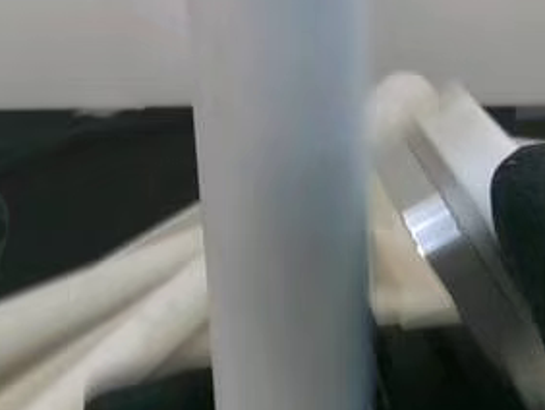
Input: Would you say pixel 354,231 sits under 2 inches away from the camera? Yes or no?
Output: no
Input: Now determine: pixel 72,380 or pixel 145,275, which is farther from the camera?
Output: pixel 145,275
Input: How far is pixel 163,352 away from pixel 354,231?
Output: 11.8 inches
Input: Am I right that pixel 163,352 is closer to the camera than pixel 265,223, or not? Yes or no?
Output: no
